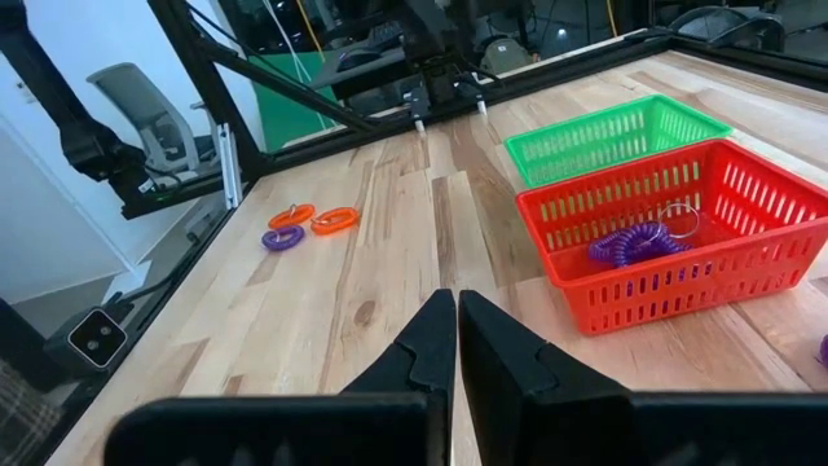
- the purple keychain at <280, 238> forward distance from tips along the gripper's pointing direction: 38.7 cm
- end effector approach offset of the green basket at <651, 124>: 31.0 cm
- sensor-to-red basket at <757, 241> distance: 22.0 cm
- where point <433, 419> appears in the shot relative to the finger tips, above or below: below
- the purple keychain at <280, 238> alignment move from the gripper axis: 18.1 cm left / 13.1 cm down
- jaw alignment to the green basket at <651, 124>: 21.0 cm right / 1.5 cm up
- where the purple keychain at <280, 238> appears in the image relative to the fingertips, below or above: above
